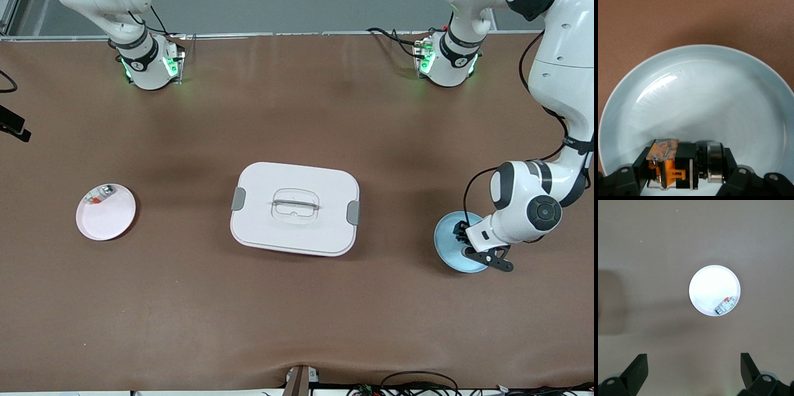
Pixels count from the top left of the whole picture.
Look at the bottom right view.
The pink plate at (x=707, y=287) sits 43 cm from the gripper's fingertips.
